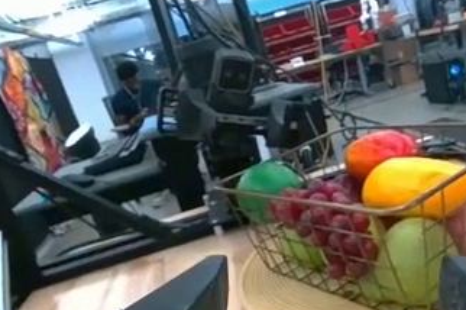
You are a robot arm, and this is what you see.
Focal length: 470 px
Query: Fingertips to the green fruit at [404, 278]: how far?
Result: ~0.334m
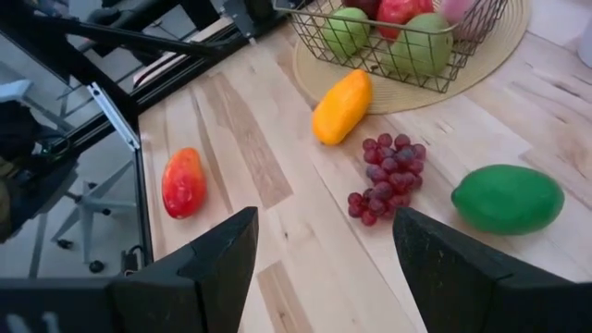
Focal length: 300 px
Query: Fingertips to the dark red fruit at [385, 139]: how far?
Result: ~0.282m
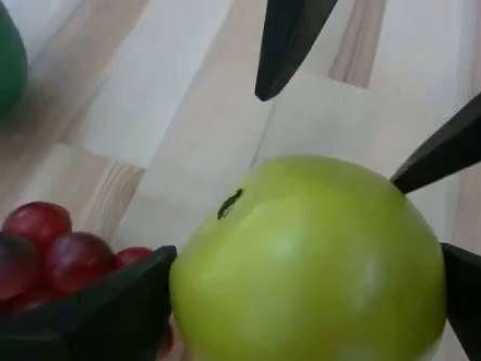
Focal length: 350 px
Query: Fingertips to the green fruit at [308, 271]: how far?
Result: ~0.035m
